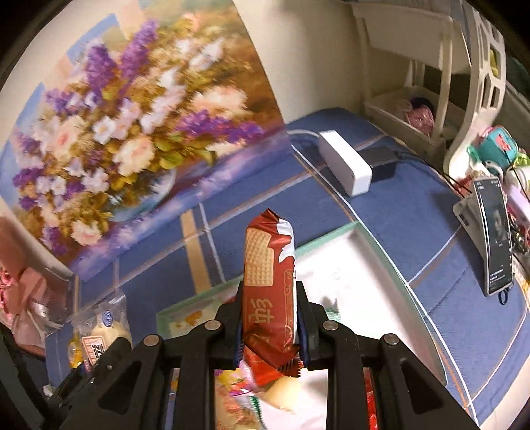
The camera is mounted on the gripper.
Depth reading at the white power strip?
About 26.0 centimetres.
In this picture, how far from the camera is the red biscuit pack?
About 8.9 centimetres.
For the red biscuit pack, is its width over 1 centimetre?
Yes.
